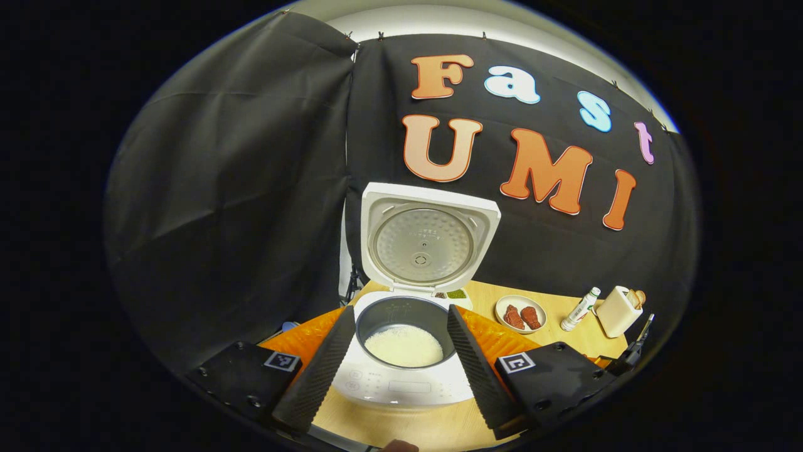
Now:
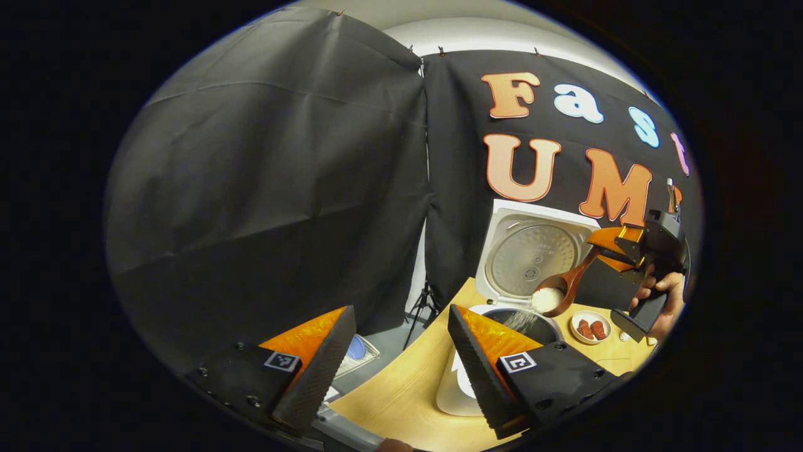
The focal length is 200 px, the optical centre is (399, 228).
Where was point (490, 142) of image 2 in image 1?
[409, 123]
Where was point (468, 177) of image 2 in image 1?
[388, 159]
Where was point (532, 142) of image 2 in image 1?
[451, 122]
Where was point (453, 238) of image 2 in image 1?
hidden
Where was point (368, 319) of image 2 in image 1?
[301, 306]
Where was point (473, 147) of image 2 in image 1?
[393, 129]
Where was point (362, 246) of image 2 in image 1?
[276, 234]
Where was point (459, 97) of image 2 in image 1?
[384, 79]
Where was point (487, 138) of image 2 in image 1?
[405, 119]
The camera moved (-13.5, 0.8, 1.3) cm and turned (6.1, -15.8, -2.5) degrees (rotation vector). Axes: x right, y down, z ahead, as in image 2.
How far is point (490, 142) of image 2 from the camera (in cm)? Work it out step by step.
In image 1: (409, 123)
Lens distortion: too large to triangulate
Depth ~ 77.6 cm
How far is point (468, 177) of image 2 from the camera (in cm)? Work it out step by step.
In image 1: (388, 159)
Lens distortion: too large to triangulate
Depth ~ 92.3 cm
